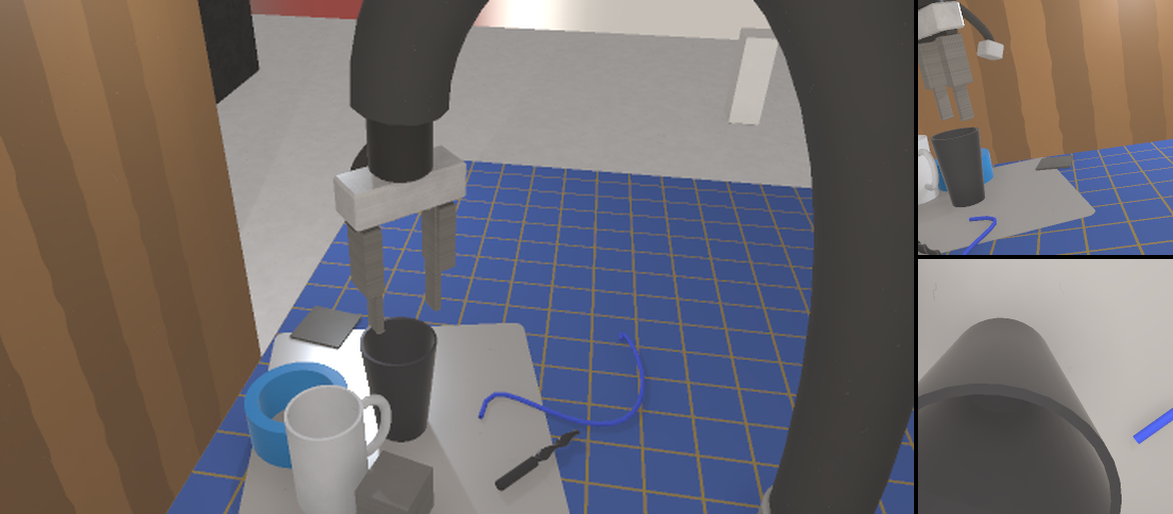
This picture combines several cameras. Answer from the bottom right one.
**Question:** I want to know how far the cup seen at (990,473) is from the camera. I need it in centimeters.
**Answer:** It's roughly 19.0 centimeters from the lens.

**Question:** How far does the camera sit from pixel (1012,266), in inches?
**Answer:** The depth is 8.2 inches.

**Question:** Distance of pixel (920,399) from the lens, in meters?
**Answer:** It's 0.111 meters away.

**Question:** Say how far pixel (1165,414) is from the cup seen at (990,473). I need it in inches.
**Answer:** It comes to 4.0 inches.

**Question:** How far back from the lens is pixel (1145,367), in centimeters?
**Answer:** It's about 23.1 centimeters away.

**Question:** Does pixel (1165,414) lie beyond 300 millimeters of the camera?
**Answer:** no

